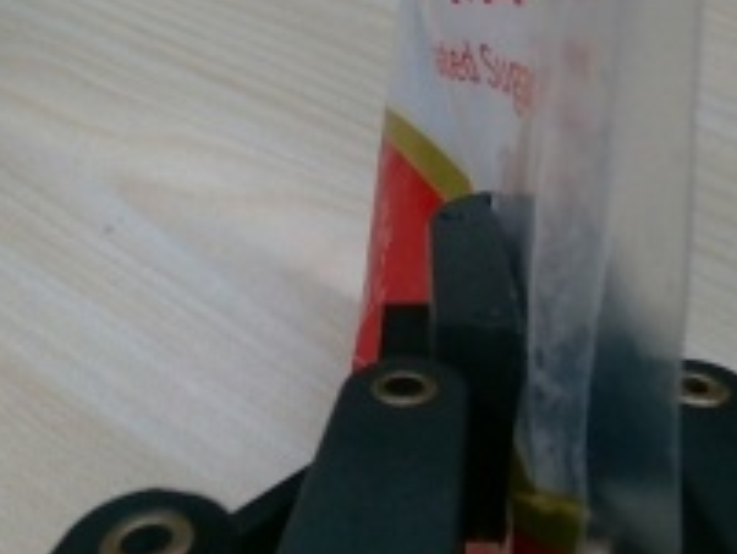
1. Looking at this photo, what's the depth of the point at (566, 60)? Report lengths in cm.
around 6.2 centimeters
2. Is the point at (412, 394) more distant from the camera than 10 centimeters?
no
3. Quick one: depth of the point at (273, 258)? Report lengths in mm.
around 207 millimeters
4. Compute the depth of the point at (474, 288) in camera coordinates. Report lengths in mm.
around 83 millimeters
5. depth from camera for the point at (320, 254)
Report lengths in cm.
around 20.8 centimeters
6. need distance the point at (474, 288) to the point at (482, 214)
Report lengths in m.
around 0.016 meters
